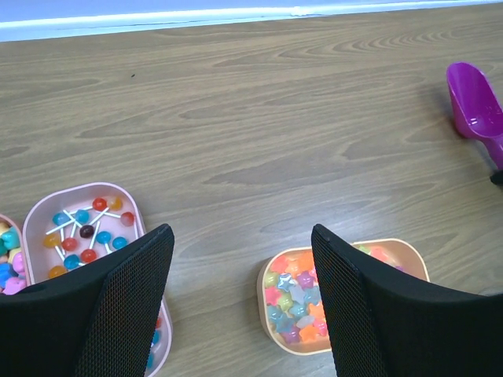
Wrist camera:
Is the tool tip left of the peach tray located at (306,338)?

yes

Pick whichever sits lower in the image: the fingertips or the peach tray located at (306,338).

In the image, the peach tray located at (306,338) appears lower than the fingertips.

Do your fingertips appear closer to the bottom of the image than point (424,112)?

Yes.

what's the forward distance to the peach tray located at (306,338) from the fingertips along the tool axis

Around 9 millimeters forward.

